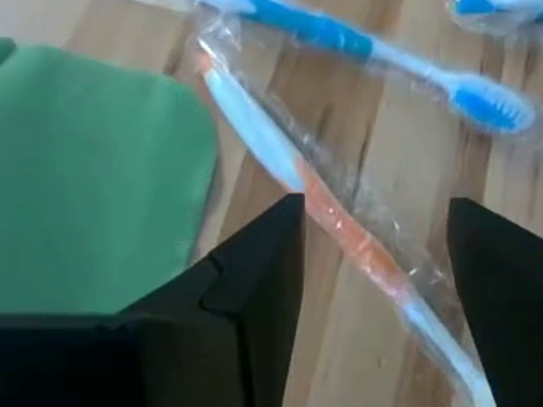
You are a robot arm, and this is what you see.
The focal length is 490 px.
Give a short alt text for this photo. Gripper above wrapped toothbrushes on a wooden surface
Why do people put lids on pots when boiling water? A lid traps heat, so the water boils faster.
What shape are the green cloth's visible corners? Rounded
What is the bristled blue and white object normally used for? Brushing teeth
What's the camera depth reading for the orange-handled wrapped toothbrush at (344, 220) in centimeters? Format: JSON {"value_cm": 19.1}
